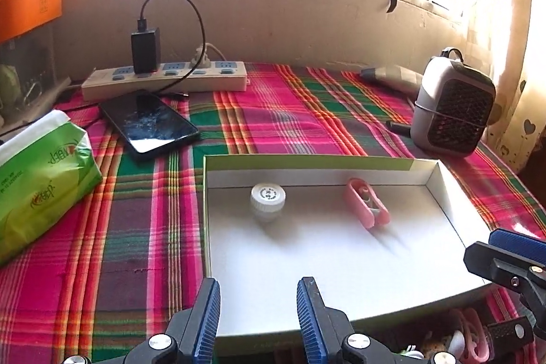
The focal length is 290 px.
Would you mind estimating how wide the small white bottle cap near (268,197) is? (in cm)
2.7 cm

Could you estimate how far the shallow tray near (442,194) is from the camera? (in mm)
262 mm

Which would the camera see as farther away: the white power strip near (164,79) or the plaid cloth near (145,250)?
The white power strip

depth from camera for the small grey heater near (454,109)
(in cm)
29.2 cm

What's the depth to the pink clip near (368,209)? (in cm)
22.7 cm

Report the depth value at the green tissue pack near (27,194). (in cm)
18.0 cm

